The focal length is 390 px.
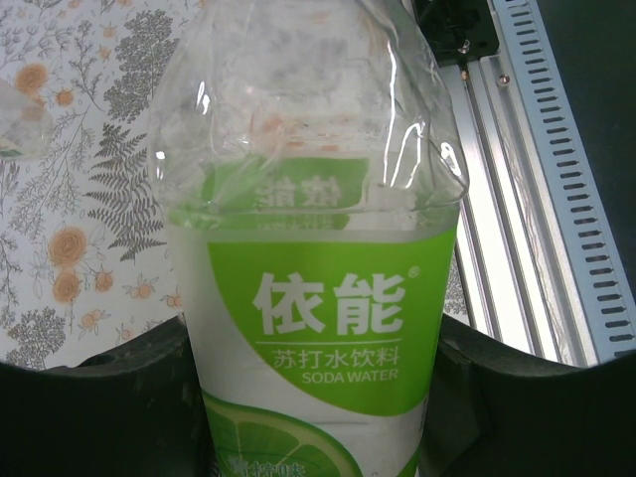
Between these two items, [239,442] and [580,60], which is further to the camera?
[580,60]

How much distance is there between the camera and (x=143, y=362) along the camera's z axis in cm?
7.1

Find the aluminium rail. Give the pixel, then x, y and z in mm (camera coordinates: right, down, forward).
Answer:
[518,199], at (183, -36, 348)

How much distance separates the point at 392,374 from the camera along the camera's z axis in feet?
0.25

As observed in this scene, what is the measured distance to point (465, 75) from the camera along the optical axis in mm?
383

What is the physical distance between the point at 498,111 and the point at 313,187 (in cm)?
37.3

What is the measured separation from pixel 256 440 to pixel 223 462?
0.02m

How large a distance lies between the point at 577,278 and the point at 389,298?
333 mm

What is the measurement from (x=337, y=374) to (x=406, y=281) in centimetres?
2.2

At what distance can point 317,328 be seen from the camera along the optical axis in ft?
0.23

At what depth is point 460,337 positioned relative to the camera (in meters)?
0.09

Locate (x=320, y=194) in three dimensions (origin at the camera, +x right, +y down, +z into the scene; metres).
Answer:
(0.001, -0.007, 0.061)

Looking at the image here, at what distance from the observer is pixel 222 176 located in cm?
6.5

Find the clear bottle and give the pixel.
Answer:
(314, 298)

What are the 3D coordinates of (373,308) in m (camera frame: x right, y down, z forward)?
(0.010, 0.012, 0.068)

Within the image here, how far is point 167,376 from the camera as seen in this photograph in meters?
0.07

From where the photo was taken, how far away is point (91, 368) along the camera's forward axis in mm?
68

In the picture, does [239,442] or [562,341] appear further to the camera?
[562,341]

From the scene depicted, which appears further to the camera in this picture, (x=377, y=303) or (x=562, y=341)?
(x=562, y=341)
